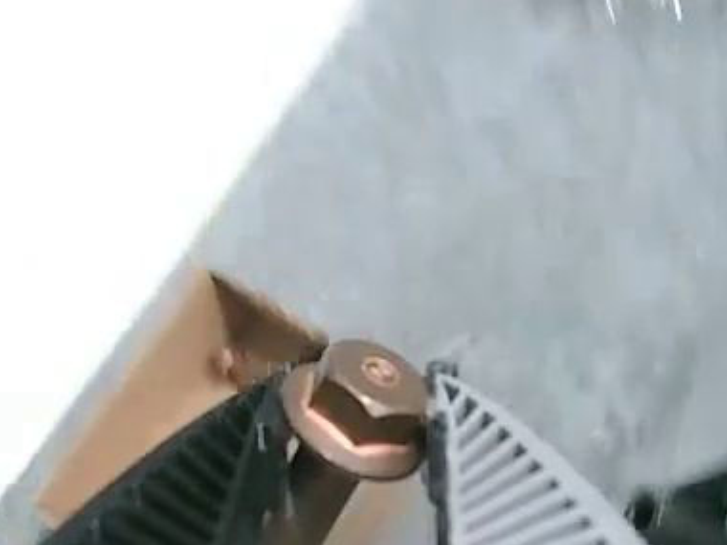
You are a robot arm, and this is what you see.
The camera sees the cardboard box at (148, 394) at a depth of 46.3 cm.
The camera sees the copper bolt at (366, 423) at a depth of 11.4 cm.
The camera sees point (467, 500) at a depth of 10.0 cm.
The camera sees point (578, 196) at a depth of 45.3 cm.
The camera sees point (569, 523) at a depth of 9.4 cm.
